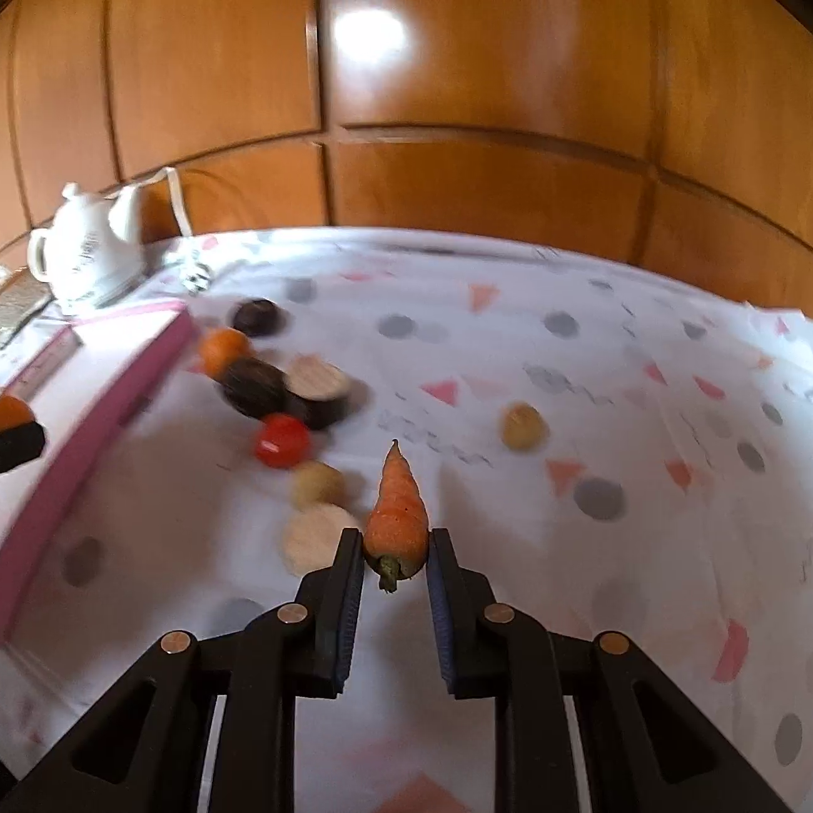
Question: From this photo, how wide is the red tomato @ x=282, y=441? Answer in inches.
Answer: It's about 1.1 in across.

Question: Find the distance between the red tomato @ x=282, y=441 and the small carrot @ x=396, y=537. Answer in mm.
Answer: 103 mm

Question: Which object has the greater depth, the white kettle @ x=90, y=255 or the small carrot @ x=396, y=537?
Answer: Looks like the white kettle.

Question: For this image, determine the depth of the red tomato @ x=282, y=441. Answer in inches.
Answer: 7.6 in.

